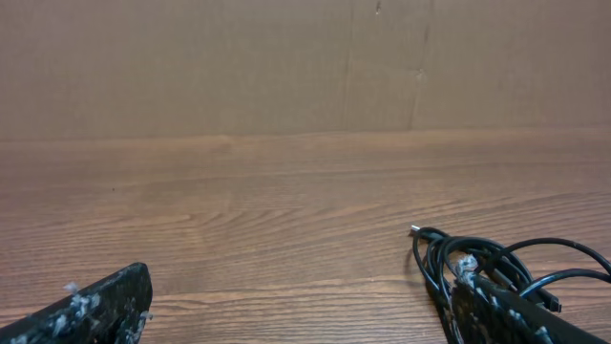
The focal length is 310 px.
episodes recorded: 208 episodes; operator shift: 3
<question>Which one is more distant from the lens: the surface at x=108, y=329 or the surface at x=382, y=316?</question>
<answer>surface at x=382, y=316</answer>
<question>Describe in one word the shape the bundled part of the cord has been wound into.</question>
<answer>Coiled</answer>
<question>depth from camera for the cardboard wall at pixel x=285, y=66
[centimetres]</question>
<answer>56.7</answer>
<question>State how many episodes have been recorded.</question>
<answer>208 episodes</answer>
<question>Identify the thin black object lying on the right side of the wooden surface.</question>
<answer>It is a black cable with a silver-coloured tip.</answer>
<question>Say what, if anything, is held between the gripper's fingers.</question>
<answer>Nothing is visibly held</answer>
